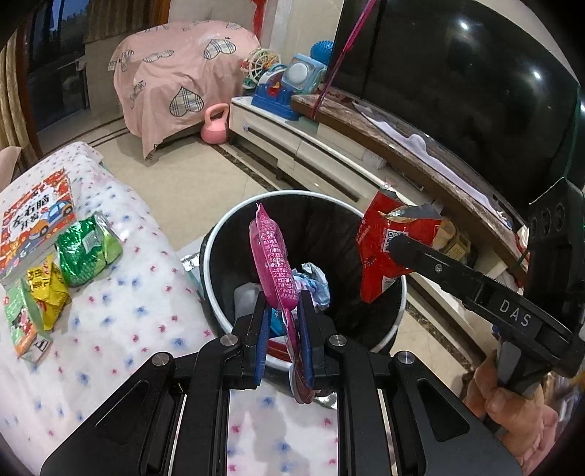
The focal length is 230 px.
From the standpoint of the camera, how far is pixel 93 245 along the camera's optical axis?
179 mm

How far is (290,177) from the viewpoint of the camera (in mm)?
1083

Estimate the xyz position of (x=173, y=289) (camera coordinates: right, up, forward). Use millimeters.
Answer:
(-100, -46, 192)

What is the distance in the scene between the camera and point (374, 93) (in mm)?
773

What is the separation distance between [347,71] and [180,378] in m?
1.141

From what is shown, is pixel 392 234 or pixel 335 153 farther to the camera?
pixel 335 153

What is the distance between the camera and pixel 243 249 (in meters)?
0.262

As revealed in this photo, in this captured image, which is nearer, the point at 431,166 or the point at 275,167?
the point at 431,166

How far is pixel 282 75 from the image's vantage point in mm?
991

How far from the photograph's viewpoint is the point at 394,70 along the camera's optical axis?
0.644m

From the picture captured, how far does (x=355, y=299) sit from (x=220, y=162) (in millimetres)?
1147

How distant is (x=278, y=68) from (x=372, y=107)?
594mm

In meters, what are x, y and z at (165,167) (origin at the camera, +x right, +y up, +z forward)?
(-0.651, 0.412, 1.112)

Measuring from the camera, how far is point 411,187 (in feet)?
2.494

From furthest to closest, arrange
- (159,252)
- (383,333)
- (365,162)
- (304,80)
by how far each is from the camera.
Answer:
(304,80), (365,162), (159,252), (383,333)

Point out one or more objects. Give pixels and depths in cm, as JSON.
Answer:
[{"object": "black trash bin", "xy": [216, 234], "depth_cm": 21.0}, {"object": "red bag", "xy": [380, 249], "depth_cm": 14.0}, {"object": "pink kettlebell", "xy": [216, 126], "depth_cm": 123.7}, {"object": "dotted white cloth", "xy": [121, 311], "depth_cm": 16.9}, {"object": "green wrapper", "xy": [87, 249], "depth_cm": 17.5}, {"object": "pink wrapper", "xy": [272, 256], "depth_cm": 11.6}]

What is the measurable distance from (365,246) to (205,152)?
1.330 m

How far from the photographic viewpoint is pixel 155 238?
235mm
